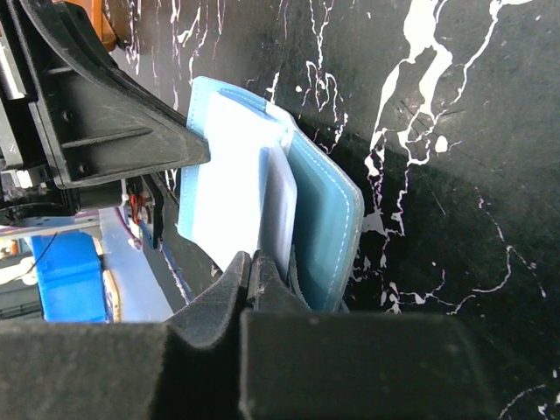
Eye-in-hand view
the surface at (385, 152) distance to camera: 13.1 cm
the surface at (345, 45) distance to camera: 13.8 cm
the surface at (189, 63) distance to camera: 25.5 cm
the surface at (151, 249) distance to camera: 42.0 cm
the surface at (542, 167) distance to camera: 9.2 cm
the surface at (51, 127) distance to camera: 19.8 cm
